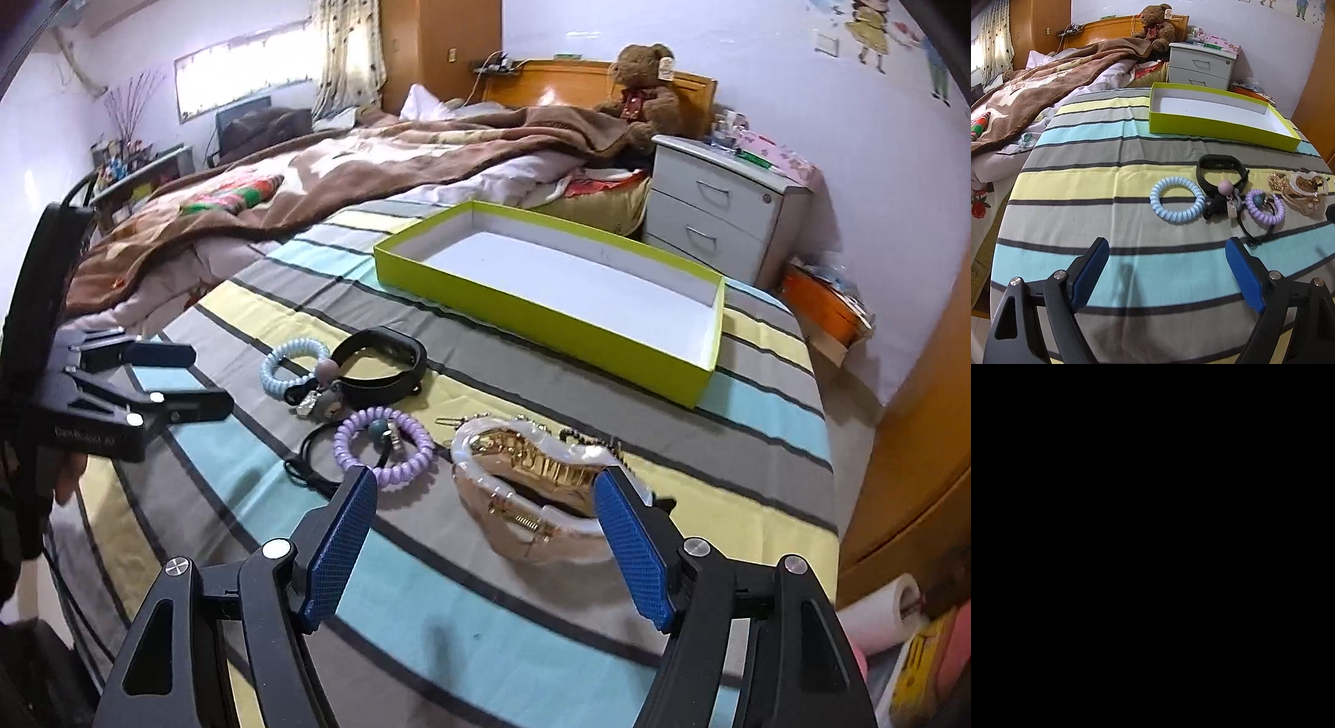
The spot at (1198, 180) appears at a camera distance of 7.1in.
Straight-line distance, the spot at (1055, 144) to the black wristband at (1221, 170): 9.4in.
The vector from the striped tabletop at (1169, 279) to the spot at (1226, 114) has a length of 12.1in.
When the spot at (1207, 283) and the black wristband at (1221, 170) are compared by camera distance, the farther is the black wristband at (1221, 170).
